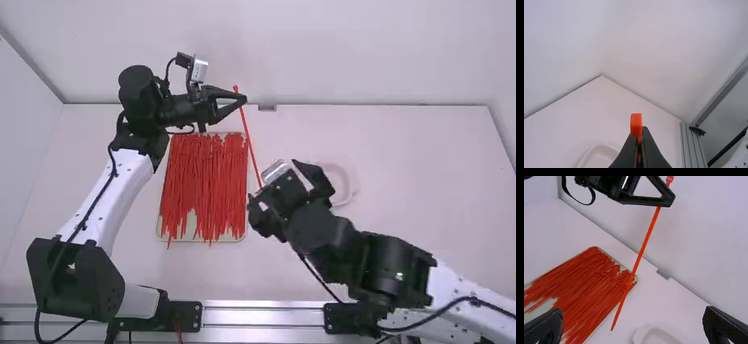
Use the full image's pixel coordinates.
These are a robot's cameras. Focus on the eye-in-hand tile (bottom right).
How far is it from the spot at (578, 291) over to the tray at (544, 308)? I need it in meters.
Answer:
0.111
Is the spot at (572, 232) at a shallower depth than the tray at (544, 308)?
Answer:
No.
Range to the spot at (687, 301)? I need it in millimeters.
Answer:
634
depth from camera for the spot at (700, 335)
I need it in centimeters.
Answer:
54.2
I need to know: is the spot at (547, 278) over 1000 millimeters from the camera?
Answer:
No.
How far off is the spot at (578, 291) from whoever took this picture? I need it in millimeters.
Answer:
501
